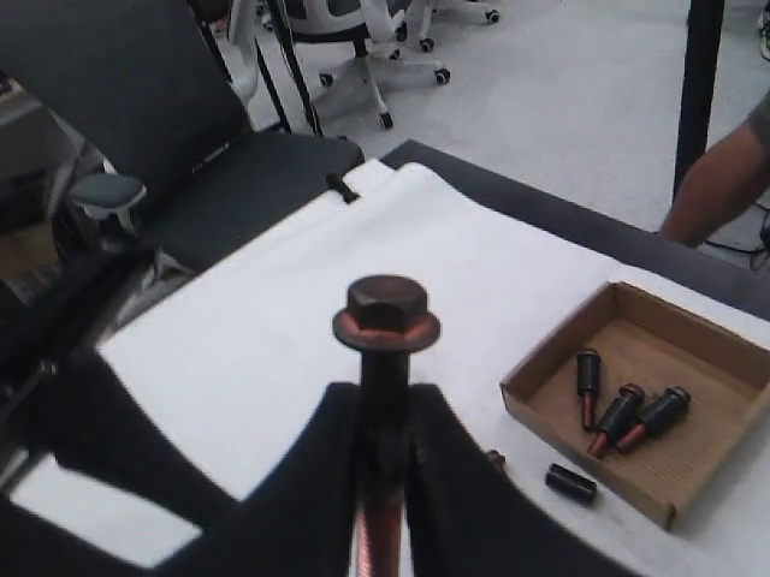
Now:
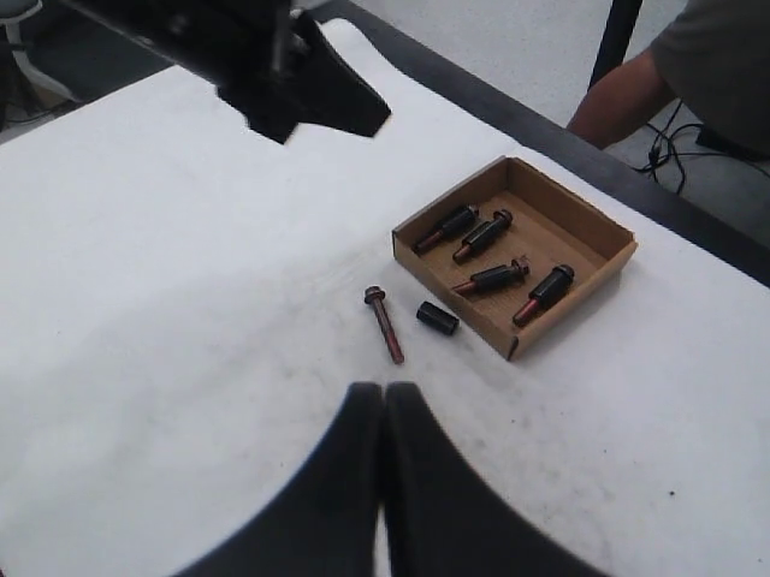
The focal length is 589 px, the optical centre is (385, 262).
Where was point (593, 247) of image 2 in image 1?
[731, 371]
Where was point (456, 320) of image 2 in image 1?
[593, 484]
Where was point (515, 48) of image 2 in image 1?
[585, 145]
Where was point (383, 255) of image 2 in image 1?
[493, 410]
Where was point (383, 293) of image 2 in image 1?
[502, 458]
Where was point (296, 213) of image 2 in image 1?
hidden
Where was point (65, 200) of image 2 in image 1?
[171, 386]
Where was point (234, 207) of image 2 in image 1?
[331, 373]
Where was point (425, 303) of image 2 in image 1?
[553, 466]
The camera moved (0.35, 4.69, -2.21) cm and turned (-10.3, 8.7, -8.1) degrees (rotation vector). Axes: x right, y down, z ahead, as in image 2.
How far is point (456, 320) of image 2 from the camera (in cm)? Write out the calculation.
Match in image 1: (593, 484)
Lens distortion: small
With the camera's turn undone = (593, 484) rotated by (10.3, -8.7, 8.1) degrees = (466, 382)
Disparity in y = 382 - 320 = 62 px
Pixels from centre = 382 - 262 = 120 px
Depth = (focal length * move down - pixels from centre * move ahead) / disparity = (589 * 4.69 - 120 * (-2.21)) / 62 = (2762.41 - (-265.2)) / 62 = 3027.61 / 62 = 48.8 cm
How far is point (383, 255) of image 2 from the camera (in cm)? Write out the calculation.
Match in image 1: (493, 410)
Lens distortion: small
With the camera's turn undone = (493, 410) rotated by (10.3, -8.7, 8.1) degrees = (387, 307)
Disparity in y = 307 - 255 = 52 px
Pixels from centre = 307 - 262 = 45 px
Depth = (focal length * move down - pixels from centre * move ahead) / disparity = (589 * 4.69 - 45 * (-2.21)) / 52 = (2762.41 - (-99.45)) / 52 = 2861.86 / 52 = 55.0 cm
